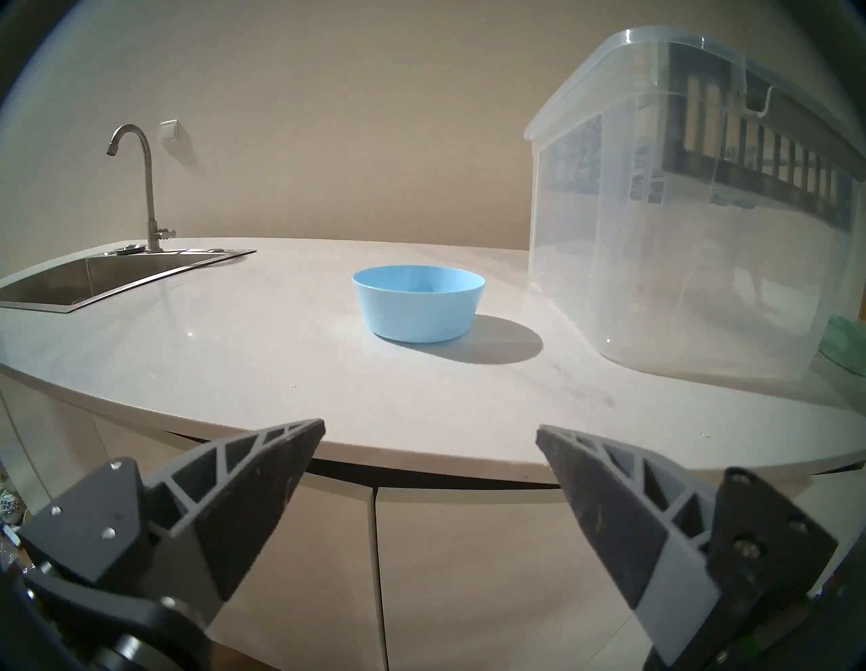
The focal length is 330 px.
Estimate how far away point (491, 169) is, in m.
1.064
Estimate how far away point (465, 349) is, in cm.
26.9
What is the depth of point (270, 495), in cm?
8.0
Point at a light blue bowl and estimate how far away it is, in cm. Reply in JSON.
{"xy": [410, 304], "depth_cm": 24.6}
